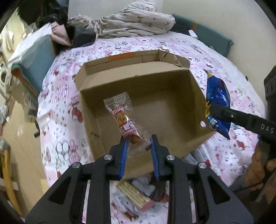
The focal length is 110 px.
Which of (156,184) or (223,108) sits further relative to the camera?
(156,184)

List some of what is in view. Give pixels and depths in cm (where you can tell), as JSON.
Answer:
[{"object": "pink cartoon-print bedspread", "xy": [58, 107], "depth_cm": 30.9}, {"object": "teal cushion", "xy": [34, 57]}, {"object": "open cardboard box", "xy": [172, 110], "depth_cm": 31.6}, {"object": "red label", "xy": [126, 123], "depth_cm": 10.8}]

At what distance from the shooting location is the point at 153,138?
0.358ft

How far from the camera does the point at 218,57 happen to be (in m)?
0.642

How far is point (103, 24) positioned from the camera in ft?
2.374

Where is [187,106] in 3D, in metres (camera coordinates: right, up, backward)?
(0.152, 0.011, -0.310)

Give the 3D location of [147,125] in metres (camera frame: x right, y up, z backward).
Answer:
(0.022, -0.041, -0.289)

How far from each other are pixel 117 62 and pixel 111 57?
0.099 ft

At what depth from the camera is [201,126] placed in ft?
0.893

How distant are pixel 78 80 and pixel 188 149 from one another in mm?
287

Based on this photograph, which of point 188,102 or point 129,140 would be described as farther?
point 188,102

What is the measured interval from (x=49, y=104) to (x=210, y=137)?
54.7cm

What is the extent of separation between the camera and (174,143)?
27.3 cm

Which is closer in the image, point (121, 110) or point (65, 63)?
point (121, 110)

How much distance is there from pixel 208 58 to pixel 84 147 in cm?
89.6

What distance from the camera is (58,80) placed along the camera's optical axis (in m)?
0.371

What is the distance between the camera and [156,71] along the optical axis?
0.231m

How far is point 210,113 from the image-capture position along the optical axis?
134 mm
